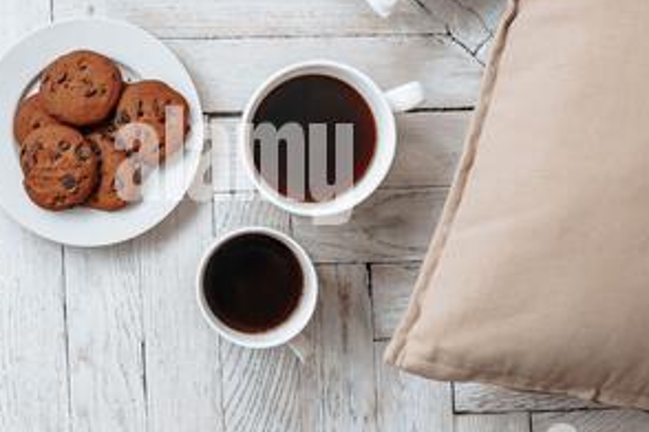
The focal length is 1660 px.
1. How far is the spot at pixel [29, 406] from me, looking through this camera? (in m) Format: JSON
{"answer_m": 1.240}
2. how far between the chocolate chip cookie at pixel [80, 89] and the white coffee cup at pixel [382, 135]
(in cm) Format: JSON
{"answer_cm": 21.6}
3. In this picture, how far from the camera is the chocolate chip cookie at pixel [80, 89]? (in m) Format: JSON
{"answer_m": 1.178}
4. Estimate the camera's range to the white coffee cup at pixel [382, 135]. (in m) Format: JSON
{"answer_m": 1.176}
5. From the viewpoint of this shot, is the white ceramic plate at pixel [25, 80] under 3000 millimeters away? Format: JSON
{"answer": true}
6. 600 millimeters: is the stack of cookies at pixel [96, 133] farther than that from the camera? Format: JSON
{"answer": true}
